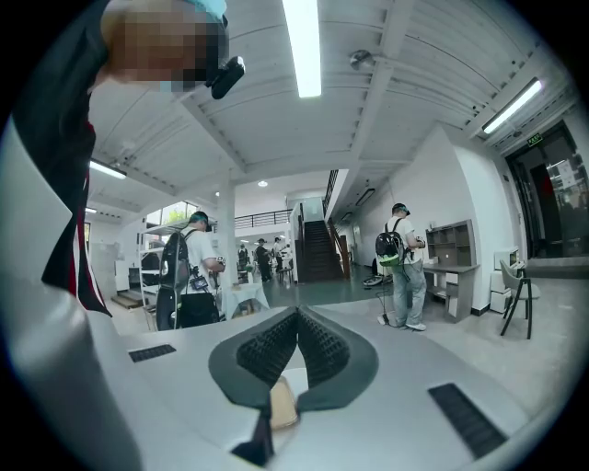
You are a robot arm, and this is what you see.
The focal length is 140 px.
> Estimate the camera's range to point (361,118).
~1.63 meters.
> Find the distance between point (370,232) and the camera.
~5.12 meters.
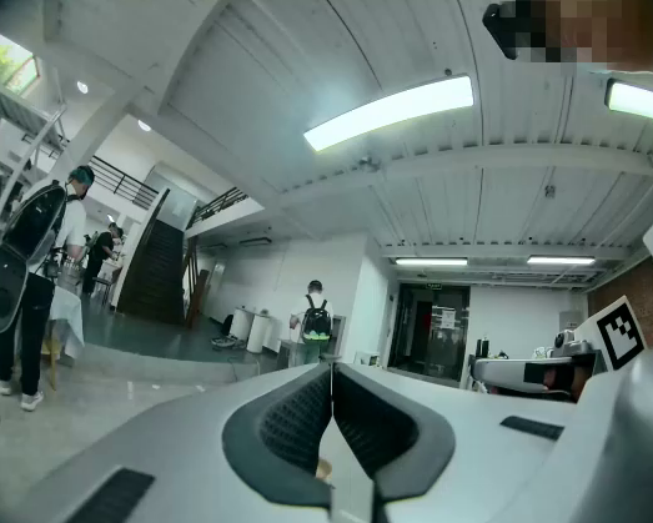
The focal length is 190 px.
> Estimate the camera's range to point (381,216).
~3.21 meters.
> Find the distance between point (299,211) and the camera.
~3.60 meters.
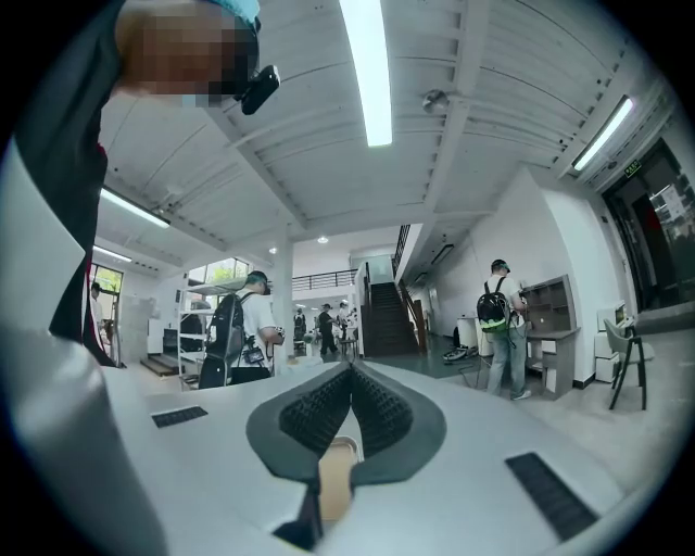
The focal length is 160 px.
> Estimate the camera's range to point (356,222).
~2.74 meters.
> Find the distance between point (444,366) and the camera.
~2.48 meters.
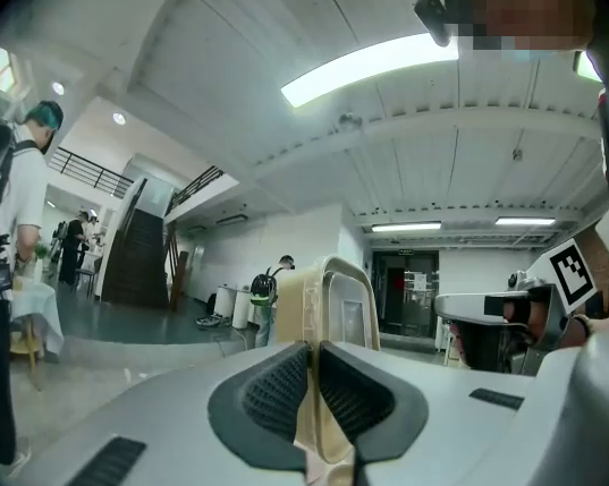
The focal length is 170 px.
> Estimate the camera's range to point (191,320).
~2.97 meters.
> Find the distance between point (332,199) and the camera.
~3.50 meters.
